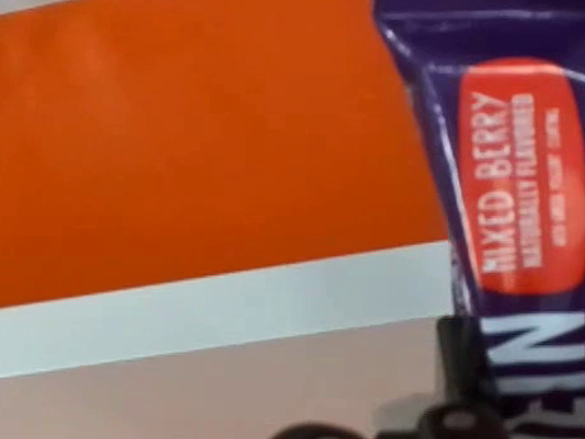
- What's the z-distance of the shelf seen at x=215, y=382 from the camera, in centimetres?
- 31.8 centimetres
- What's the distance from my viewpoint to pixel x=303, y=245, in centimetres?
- 56.8 centimetres
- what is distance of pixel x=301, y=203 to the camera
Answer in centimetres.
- 58.3 centimetres
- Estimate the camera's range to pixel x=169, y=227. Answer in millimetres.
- 602 millimetres
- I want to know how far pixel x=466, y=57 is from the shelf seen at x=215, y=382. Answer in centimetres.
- 19.9 centimetres
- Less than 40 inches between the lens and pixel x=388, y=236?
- yes
